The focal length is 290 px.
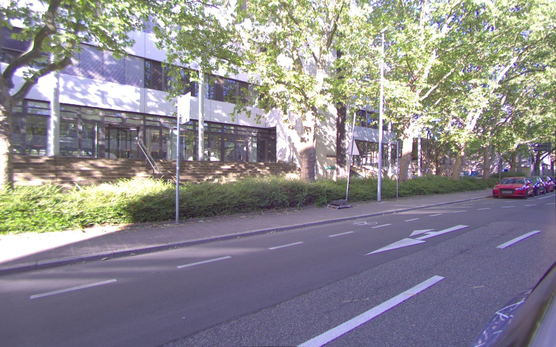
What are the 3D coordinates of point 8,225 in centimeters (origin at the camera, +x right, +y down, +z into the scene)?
(-566, 114, 612)

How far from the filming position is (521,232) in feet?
23.9

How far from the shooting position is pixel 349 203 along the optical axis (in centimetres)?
1246

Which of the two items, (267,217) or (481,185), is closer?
(267,217)

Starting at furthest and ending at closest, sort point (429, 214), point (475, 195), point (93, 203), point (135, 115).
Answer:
point (135, 115) > point (475, 195) > point (429, 214) > point (93, 203)

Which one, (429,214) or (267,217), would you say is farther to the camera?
(429,214)

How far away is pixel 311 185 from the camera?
39.4 feet

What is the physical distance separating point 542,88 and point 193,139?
38.8 metres

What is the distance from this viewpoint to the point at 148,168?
602 inches

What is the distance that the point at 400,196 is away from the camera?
16386 millimetres

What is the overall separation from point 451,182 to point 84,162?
24.3 meters

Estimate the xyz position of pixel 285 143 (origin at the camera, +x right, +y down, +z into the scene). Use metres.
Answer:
(0.98, -2.17, 24.30)

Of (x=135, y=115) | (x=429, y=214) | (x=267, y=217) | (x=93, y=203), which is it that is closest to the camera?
(x=93, y=203)

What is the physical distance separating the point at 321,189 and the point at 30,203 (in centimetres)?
948

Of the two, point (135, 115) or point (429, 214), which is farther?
point (135, 115)

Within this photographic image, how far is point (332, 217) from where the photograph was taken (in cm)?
971

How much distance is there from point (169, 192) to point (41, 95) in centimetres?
1350

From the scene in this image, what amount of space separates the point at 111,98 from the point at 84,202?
1366cm

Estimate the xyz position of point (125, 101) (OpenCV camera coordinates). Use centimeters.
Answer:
(-992, -443, 1916)

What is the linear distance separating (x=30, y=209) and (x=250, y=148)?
21090 millimetres

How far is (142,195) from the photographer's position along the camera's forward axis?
8.20 m

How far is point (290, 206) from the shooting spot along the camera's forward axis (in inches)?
442

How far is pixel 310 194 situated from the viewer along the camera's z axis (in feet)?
38.8
